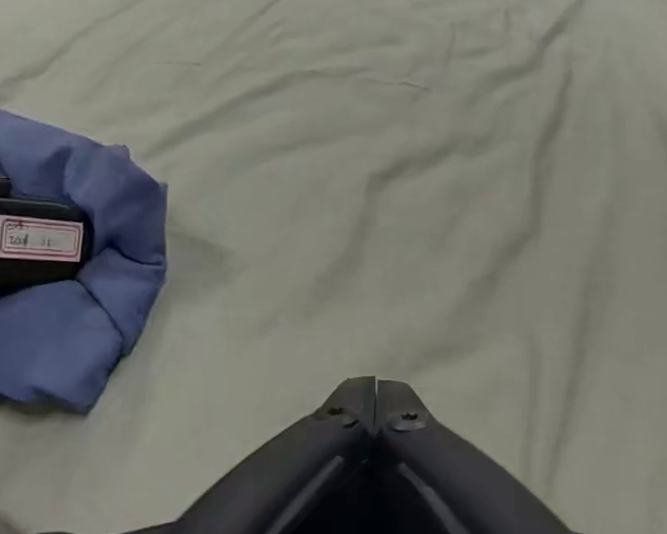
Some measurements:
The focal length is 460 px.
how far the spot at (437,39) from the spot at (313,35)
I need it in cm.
~11.4 centimetres
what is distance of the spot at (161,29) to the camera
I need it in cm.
~41.1 centimetres
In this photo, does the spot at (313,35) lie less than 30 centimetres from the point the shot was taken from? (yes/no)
No
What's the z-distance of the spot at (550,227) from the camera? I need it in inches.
~9.2 inches
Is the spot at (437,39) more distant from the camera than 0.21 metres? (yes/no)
Yes
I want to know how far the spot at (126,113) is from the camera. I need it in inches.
~12.4 inches
